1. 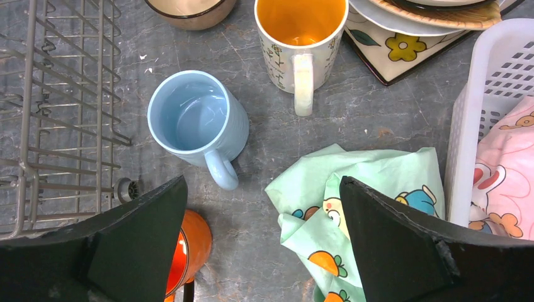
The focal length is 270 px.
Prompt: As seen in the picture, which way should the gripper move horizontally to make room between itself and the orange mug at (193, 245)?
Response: right

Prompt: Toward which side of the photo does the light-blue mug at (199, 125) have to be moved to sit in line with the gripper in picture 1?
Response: right

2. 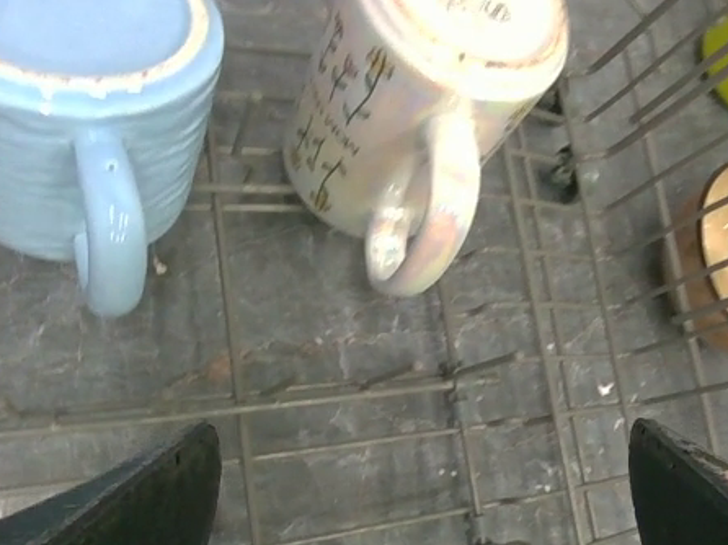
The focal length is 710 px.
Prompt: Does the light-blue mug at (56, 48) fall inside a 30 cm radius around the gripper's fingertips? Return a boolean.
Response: true

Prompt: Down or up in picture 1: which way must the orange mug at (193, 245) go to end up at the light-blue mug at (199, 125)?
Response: up

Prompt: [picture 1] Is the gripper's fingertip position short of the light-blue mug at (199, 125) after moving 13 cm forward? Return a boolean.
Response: true

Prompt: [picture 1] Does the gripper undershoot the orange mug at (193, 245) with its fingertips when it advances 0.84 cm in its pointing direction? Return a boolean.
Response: true

